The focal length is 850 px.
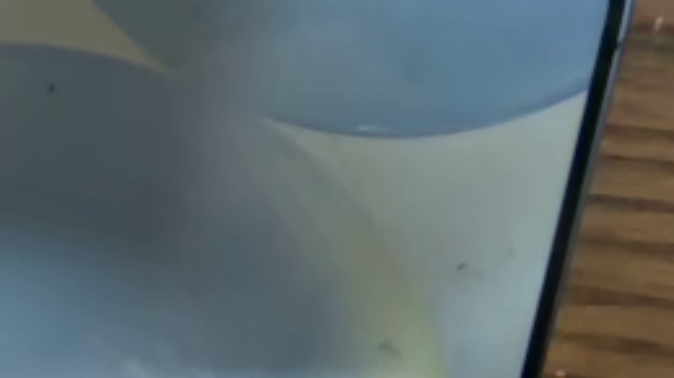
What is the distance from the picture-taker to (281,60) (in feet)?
0.311

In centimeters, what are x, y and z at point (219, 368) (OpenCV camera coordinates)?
(-1.5, 2.2, 10.3)

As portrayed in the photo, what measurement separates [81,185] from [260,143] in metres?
0.021

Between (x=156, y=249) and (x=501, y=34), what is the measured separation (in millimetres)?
45

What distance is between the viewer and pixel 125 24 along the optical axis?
9.1 cm

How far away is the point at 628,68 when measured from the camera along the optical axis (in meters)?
0.102

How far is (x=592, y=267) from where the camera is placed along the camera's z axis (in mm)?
107

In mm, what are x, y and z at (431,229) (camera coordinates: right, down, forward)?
(11, 5, 103)

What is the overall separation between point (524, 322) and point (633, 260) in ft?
0.047

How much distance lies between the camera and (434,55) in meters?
0.097

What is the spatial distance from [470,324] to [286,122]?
0.034 meters

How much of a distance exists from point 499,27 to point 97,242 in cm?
5.0

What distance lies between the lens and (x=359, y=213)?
0.331ft

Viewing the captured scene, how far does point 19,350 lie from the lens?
0.321 ft

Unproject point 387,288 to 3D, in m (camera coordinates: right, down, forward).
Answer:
(0.006, 0.012, 0.104)

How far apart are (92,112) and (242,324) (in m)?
0.031

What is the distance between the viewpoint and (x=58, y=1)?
8.9 cm

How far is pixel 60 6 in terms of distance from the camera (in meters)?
0.089
